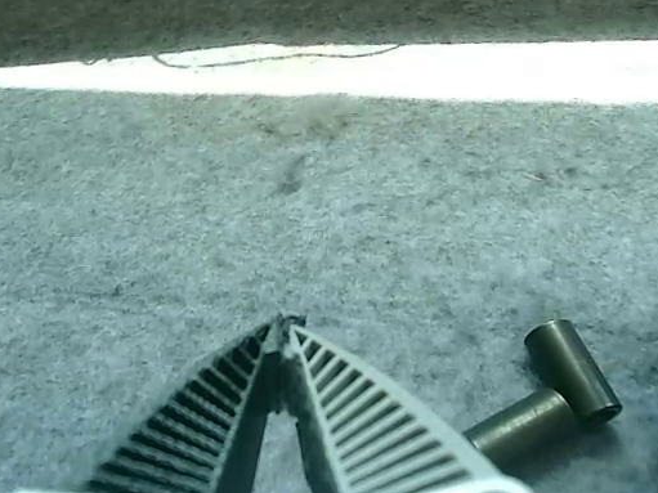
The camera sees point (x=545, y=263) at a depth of 243 mm.
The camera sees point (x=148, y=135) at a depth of 319 mm.
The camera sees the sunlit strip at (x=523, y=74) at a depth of 323 mm.
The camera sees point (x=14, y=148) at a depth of 323 mm.
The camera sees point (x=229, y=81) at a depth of 343 mm.
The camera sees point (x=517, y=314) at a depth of 229 mm.
